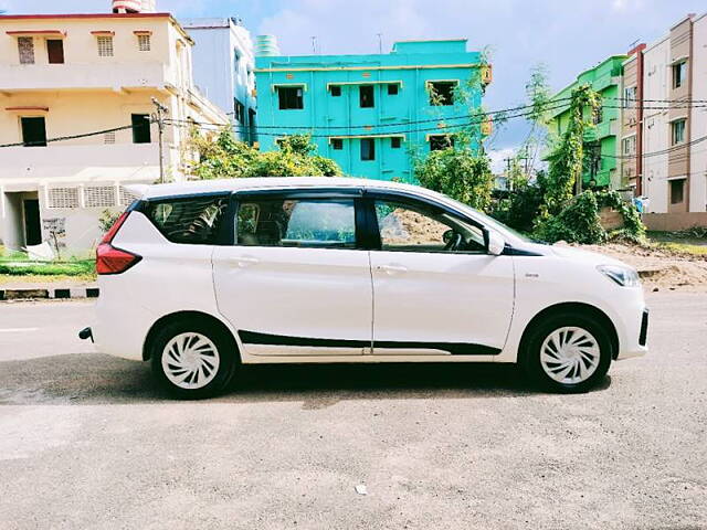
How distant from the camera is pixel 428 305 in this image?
4.93 m

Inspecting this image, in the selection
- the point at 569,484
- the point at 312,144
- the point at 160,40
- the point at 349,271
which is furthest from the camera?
the point at 312,144

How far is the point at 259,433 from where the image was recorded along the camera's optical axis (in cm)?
432

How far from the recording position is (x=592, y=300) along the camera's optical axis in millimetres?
4945

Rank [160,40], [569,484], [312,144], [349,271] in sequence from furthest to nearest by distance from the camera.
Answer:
[312,144]
[160,40]
[349,271]
[569,484]

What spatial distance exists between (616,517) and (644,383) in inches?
102

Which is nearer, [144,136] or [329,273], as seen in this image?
[329,273]

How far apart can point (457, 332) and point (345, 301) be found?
3.15ft

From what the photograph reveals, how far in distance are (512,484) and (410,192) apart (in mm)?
2549

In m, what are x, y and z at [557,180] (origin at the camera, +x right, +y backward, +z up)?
(8.60, -25.62, 3.57)

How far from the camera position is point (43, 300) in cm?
1350

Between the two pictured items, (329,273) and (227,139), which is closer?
(329,273)

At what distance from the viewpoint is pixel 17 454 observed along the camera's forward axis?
13.3 ft

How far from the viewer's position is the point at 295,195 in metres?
5.10

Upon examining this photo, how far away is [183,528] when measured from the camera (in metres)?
3.04

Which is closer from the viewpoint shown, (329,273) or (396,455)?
(396,455)

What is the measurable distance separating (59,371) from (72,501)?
10.4ft

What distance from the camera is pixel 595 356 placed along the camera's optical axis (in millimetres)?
5031

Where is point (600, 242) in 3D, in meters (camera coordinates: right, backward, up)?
(8.97, -22.06, 0.82)

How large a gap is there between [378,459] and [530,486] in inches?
36.7

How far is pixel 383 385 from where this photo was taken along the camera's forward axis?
5.40 metres

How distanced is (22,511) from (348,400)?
2.48 meters

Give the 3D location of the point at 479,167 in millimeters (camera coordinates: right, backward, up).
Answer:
(5395, -25906, 4170)
